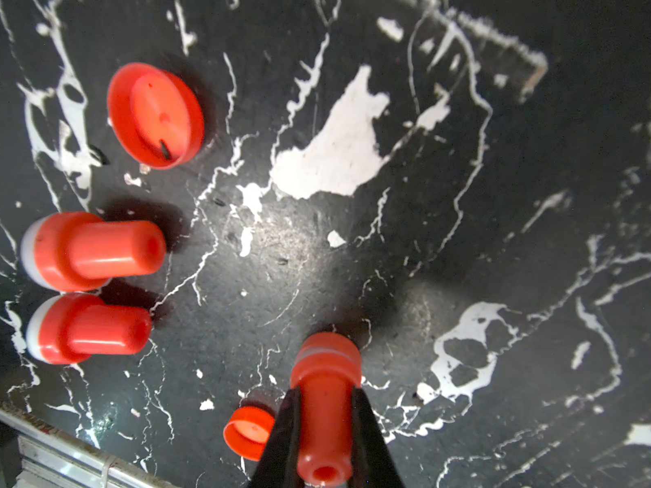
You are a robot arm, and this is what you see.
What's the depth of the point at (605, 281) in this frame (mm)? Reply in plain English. Relative to the camera, the point at (605, 281) sits at a depth of 79 mm.
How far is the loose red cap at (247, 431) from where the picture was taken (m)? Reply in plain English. Looking through the camera, the loose red cap at (247, 431) is about 0.13 m away.
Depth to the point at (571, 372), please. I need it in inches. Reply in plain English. The point at (571, 372) sits 4 in from the camera.
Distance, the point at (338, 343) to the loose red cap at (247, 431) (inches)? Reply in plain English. The estimated distance from the loose red cap at (247, 431) to the point at (338, 343) is 3 in.
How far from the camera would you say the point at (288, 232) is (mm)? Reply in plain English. Relative to the camera, the point at (288, 232) sits at a depth of 92 mm.
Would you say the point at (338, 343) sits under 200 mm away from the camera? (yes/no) Yes
